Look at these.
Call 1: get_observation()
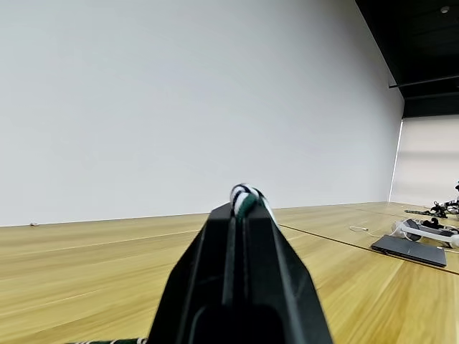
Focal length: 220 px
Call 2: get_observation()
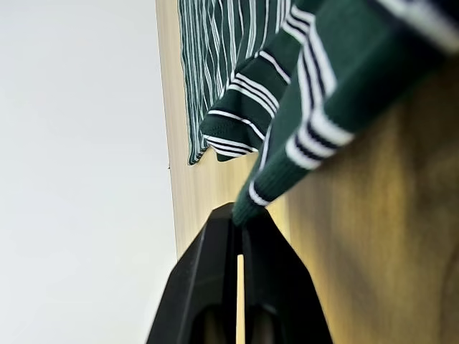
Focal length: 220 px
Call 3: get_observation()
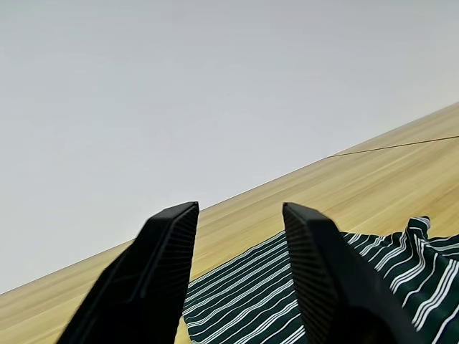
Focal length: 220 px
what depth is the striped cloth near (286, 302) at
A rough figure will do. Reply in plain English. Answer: I'd say 0.27 m.
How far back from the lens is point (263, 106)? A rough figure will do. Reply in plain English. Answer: About 0.77 m from the camera.
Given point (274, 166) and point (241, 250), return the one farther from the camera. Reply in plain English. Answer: It's point (274, 166).
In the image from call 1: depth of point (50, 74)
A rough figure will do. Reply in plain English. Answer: That's 0.58 m.
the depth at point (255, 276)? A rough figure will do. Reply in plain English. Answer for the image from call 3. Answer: Point (255, 276) sits about 0.34 m away.
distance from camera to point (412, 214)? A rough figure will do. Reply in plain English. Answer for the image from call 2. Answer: Depth: 0.06 m.
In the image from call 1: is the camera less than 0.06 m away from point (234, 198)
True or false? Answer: False
